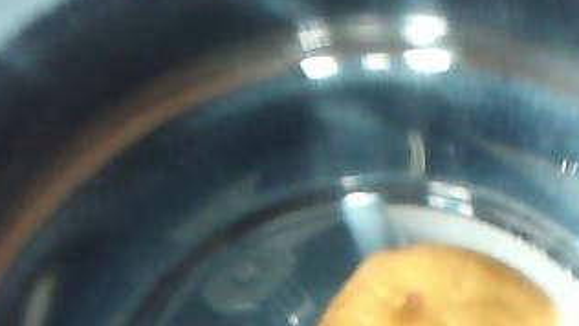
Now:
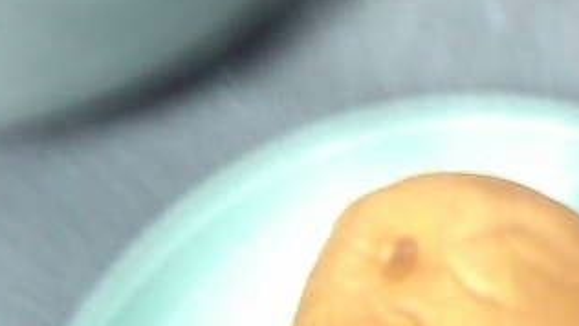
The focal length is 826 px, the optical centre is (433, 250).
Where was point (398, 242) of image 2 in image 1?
moved
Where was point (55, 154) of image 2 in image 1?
out of view
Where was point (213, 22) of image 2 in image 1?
out of view
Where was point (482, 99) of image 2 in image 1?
out of view
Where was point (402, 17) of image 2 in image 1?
out of view
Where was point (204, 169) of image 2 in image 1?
out of view
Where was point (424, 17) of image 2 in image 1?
out of view
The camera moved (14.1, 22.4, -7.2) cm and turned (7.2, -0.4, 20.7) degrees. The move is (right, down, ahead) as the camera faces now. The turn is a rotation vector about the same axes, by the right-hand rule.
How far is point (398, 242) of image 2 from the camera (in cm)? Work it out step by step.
Same point in image 1: it moved, so can't triangulate
Estimated depth ≈ 10.4 cm
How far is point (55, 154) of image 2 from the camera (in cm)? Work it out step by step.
Same point in image 1: out of view, so can't triangulate
Estimated depth ≈ 24.4 cm
